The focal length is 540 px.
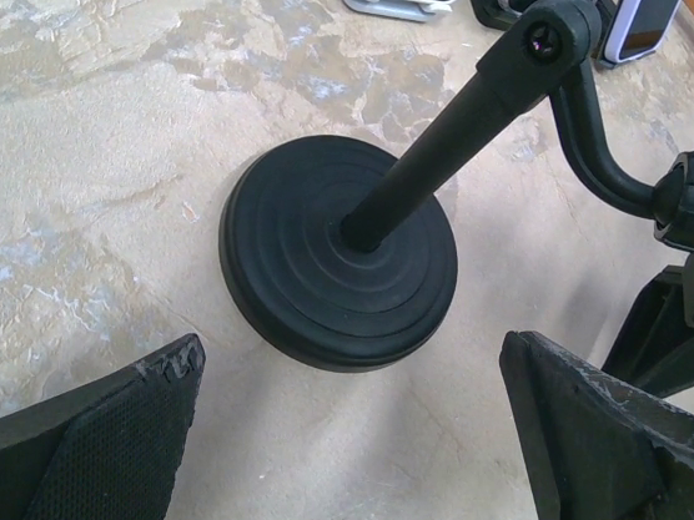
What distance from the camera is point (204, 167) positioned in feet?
0.796

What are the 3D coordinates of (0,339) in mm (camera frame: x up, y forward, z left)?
(-27, 190, 116)

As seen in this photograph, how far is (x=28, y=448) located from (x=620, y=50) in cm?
43.2

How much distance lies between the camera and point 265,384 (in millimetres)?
217

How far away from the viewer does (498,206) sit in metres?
0.304

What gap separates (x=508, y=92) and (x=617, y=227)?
0.245 meters

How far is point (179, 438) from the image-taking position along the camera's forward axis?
0.136 meters

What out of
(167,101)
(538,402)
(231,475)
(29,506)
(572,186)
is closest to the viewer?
(29,506)

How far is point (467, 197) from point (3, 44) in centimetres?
22.5

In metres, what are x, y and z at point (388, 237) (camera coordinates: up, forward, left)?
(0.010, 0.242, -0.019)

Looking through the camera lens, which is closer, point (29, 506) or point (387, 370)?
point (29, 506)

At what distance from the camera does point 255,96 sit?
267mm

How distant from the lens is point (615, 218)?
1.125 ft

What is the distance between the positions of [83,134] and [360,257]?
4.89 inches

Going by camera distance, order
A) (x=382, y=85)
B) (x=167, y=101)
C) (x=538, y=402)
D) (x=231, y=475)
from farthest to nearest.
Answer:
(x=382, y=85)
(x=167, y=101)
(x=231, y=475)
(x=538, y=402)

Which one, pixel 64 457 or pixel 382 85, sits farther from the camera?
pixel 382 85

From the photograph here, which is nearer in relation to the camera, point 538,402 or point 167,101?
point 538,402

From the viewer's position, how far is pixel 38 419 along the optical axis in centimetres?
9.2

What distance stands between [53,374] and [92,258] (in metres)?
0.044

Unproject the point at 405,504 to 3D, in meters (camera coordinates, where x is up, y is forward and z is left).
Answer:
(-0.101, 0.220, -0.024)

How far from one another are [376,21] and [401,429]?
0.236 m

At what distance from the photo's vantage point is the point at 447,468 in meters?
0.233

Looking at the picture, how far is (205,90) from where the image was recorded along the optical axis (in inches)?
10.13
